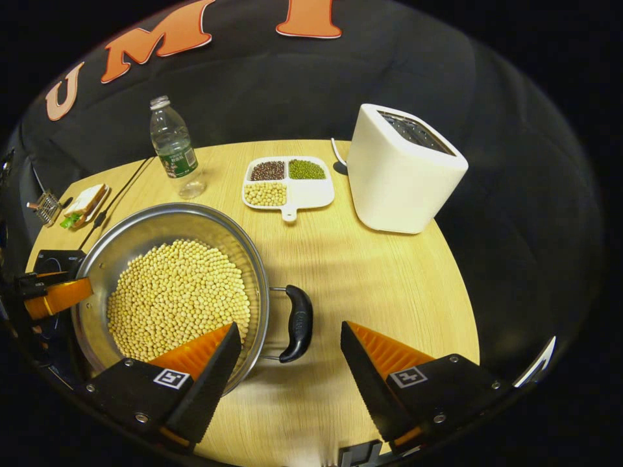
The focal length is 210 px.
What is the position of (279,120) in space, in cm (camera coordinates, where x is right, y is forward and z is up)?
(-7.9, 48.6, 35.3)

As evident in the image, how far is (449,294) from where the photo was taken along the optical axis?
0.260 meters

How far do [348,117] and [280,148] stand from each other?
0.237 metres

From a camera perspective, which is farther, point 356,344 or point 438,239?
point 438,239

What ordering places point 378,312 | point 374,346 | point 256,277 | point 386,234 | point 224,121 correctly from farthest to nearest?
point 224,121
point 386,234
point 378,312
point 256,277
point 374,346

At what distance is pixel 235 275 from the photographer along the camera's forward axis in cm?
23.8

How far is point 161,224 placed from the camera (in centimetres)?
22.7

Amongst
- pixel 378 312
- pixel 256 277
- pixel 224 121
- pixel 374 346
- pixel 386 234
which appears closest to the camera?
pixel 374 346

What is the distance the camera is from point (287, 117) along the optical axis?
48.2 centimetres

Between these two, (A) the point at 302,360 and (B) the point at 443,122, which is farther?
(B) the point at 443,122

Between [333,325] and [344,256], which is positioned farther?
[344,256]

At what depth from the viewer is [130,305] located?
184 mm

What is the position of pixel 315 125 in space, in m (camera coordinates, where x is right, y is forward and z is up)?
(0.018, 0.513, 0.345)

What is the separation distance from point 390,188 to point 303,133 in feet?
1.339

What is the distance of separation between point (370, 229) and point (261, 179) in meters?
0.214

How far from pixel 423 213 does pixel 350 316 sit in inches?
7.51

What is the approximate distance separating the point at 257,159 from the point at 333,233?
23.4cm

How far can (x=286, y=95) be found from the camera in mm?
420

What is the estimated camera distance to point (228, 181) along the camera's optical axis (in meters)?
0.363

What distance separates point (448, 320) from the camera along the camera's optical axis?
0.767 ft

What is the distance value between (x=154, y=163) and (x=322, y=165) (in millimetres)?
440

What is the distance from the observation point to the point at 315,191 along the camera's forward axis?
0.343 meters

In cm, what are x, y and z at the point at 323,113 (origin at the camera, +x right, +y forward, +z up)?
(4.3, 48.3, 37.2)
